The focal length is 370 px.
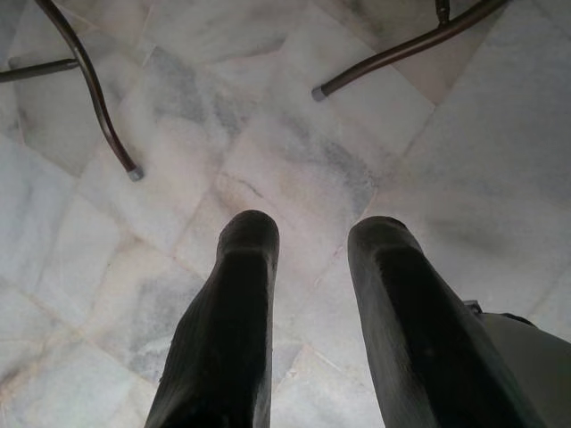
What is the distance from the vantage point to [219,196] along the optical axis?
2.373 ft

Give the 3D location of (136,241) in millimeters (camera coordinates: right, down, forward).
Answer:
(-309, 55, 756)

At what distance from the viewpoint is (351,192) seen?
0.681 m

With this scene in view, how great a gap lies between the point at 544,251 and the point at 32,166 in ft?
3.430

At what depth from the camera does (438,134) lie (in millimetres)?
670

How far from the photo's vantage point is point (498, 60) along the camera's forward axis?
0.661 meters

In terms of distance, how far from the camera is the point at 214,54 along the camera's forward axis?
0.742 metres

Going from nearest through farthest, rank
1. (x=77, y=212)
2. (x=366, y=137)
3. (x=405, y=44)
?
1. (x=405, y=44)
2. (x=366, y=137)
3. (x=77, y=212)

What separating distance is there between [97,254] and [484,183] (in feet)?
2.544

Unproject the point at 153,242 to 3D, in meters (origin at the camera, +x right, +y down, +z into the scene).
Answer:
(-0.271, 0.058, 0.748)

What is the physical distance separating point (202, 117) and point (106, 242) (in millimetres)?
332

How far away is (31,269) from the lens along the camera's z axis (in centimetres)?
80.8

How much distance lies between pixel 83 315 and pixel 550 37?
1.055 m

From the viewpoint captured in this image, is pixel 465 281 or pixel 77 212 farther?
pixel 77 212

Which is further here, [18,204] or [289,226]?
[18,204]

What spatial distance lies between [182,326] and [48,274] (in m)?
0.890

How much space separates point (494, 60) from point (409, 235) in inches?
28.83

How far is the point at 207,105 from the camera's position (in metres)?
0.740

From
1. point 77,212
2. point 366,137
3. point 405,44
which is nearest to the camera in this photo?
point 405,44

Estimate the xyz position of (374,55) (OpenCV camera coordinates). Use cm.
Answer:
(15.1, -27.3, 62.4)

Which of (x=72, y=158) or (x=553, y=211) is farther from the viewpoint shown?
(x=72, y=158)

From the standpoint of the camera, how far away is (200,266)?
0.726 metres

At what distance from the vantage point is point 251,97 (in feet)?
2.377
